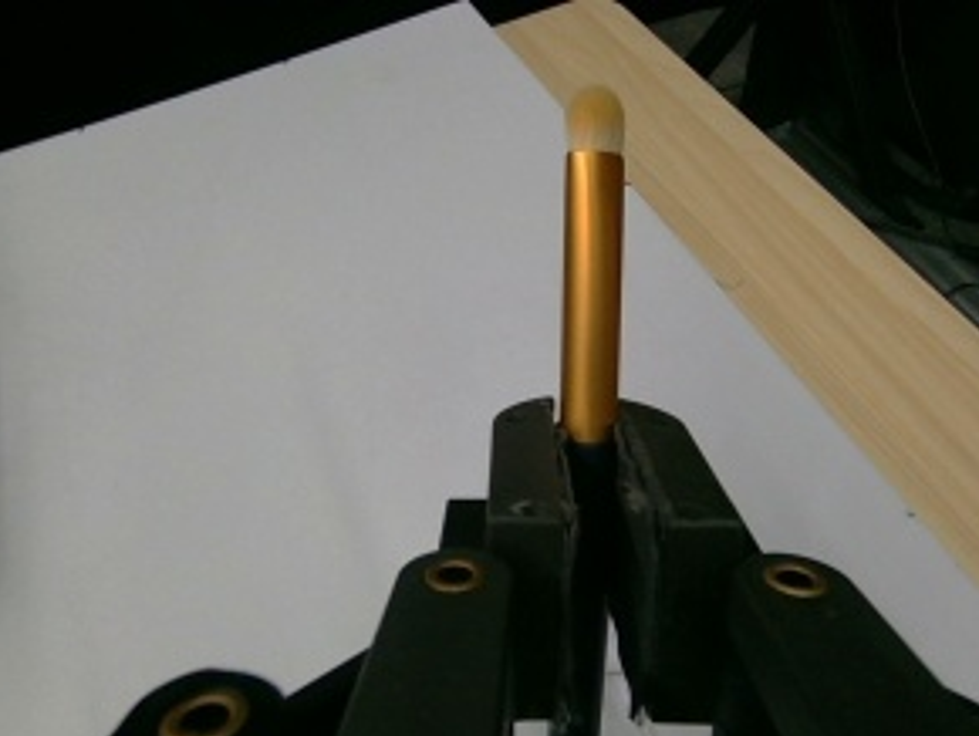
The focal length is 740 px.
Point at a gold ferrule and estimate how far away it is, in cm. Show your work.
Pixel: (592, 167)
Endpoints: (588, 444), (595, 153)
Span in the image = √((595 - 588)² + (444 - 153)²) = 291 px
True span ≈ 3.7 cm
Distance from the camera = focal length × true span / span in the image = 740 × 3.7 / 291 = 9.4 cm
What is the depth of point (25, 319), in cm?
34.6
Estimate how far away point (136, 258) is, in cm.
36.4
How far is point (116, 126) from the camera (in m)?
0.424
